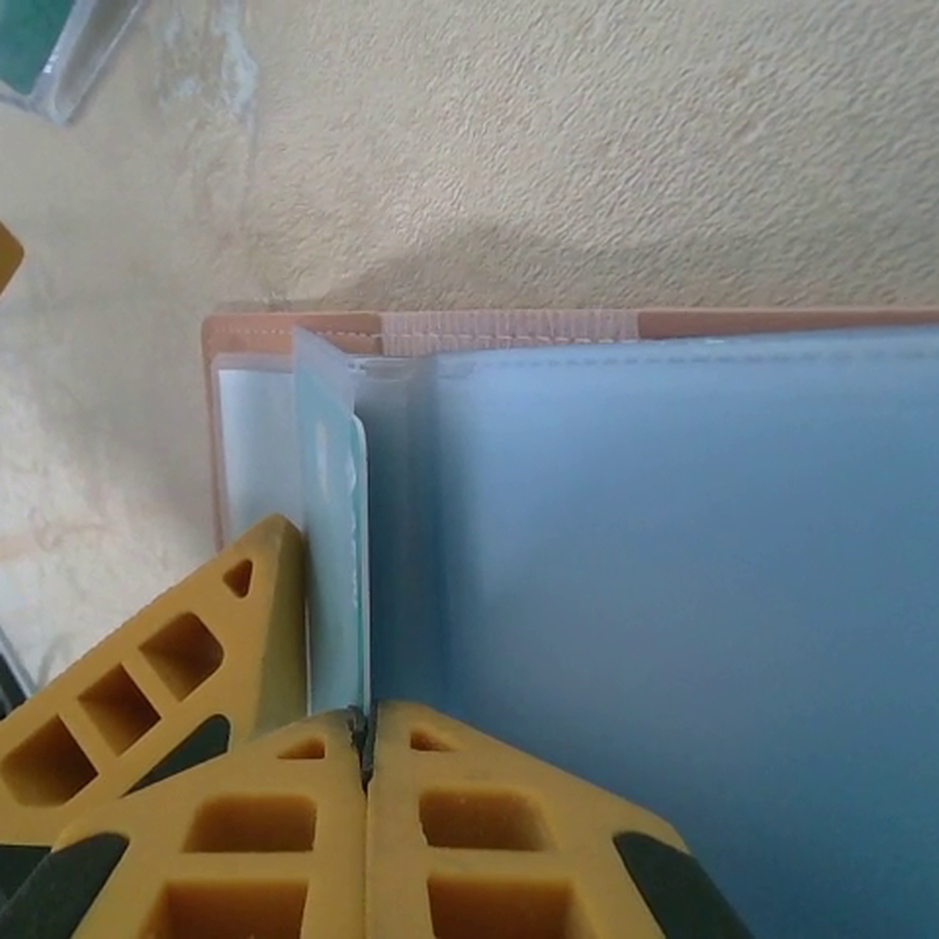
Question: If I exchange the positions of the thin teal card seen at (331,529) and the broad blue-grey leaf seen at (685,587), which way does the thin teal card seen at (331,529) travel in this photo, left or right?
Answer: Right

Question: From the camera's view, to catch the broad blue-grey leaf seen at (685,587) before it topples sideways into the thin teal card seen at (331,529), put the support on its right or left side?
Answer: Left

